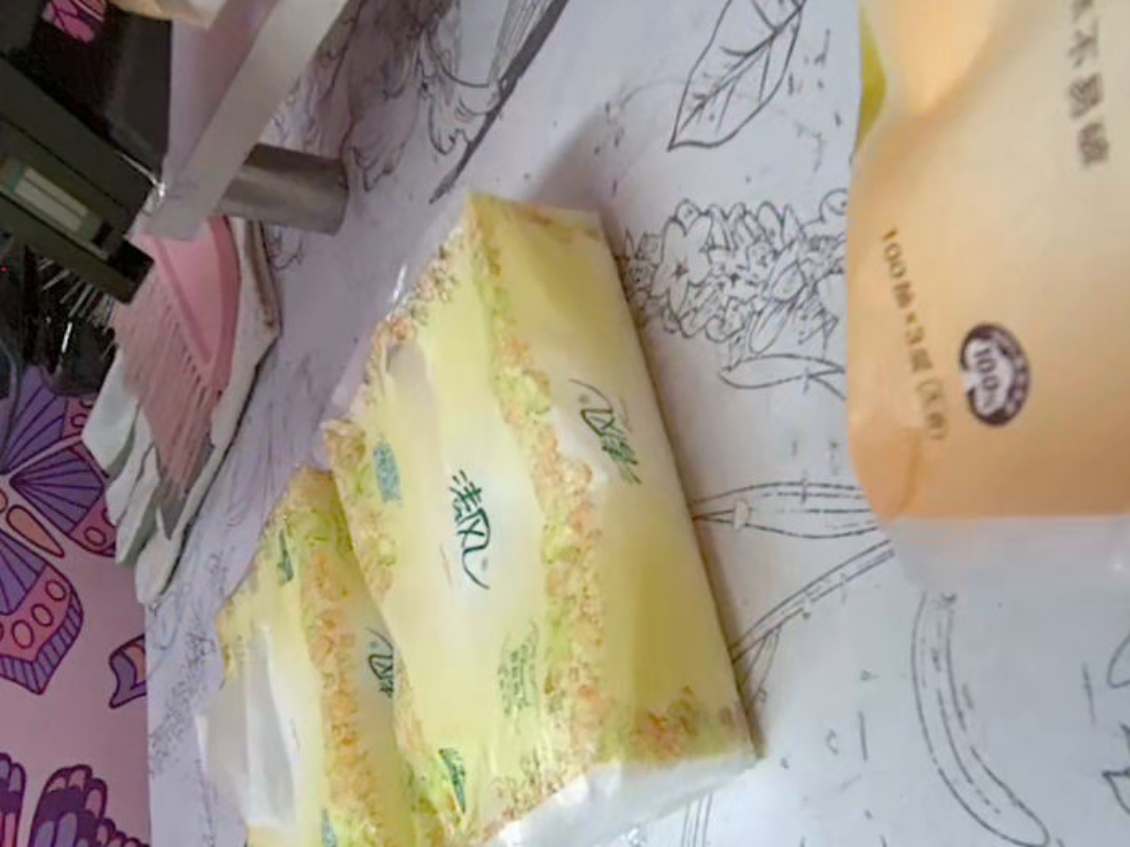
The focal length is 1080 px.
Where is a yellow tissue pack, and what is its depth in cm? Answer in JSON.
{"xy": [500, 452], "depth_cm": 23.1}
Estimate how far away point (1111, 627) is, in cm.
15.7
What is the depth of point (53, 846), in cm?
68.4
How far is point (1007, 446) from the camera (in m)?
0.125
